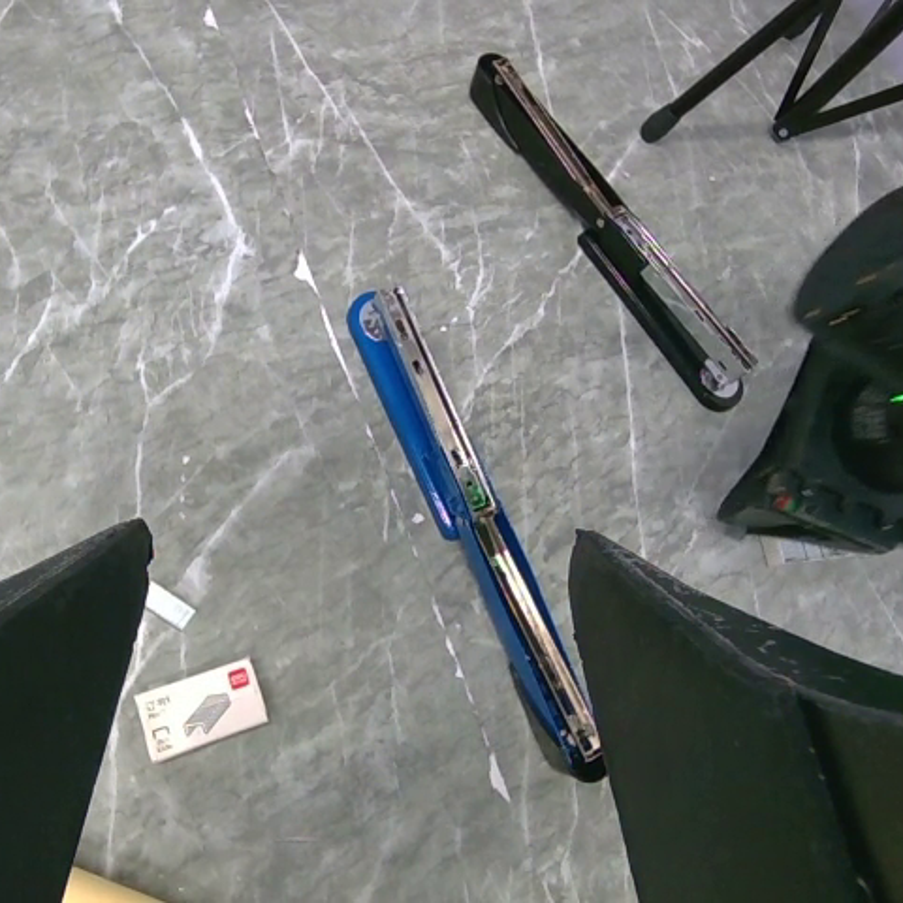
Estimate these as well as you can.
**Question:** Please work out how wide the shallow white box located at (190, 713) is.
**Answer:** 0.030 m.

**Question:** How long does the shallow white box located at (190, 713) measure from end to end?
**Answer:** 0.054 m.

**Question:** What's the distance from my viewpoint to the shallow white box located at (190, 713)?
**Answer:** 0.332 m.

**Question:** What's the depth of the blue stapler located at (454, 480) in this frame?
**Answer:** 0.392 m.

